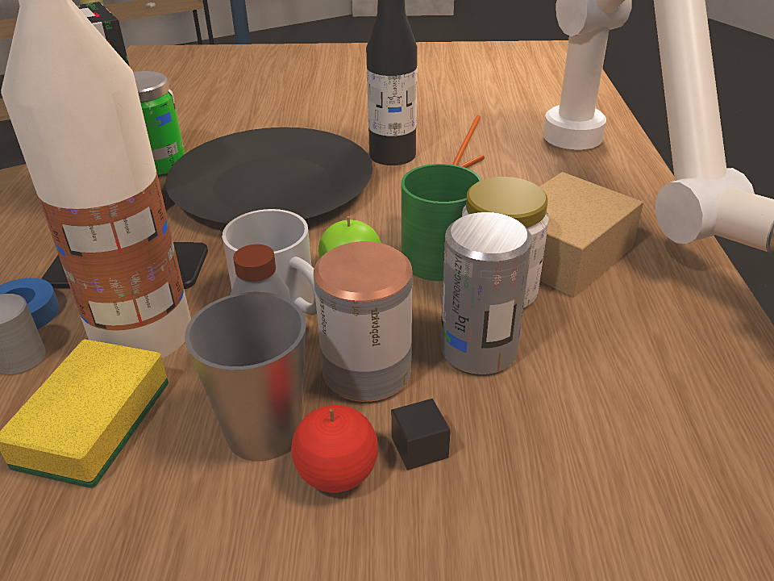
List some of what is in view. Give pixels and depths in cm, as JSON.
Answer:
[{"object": "block", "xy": [420, 433], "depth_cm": 49.8}, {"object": "mug", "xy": [431, 215], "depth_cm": 65.2}]

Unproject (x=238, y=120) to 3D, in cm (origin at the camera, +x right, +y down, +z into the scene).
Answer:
(-21.1, -24.1, 100.5)

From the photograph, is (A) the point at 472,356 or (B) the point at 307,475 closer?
(B) the point at 307,475

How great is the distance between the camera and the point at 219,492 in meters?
0.50

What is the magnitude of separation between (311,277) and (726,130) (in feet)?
7.79

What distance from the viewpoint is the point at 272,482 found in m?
0.51

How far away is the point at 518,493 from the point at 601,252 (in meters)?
0.28

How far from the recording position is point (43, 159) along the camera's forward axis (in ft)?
1.61

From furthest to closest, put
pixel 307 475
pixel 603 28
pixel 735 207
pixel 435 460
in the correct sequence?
1. pixel 603 28
2. pixel 735 207
3. pixel 435 460
4. pixel 307 475

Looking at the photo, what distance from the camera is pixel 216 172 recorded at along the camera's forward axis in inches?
34.22

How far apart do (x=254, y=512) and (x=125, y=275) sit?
8.23 inches

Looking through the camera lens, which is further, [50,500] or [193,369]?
[193,369]

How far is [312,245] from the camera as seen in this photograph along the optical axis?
2.456 ft

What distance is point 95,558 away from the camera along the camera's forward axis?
46.1cm

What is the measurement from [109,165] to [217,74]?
70.4 cm

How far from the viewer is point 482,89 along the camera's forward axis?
1.09 meters

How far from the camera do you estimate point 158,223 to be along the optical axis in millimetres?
558

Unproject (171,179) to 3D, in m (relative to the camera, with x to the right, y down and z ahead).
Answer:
(-0.252, -0.129, 0.827)
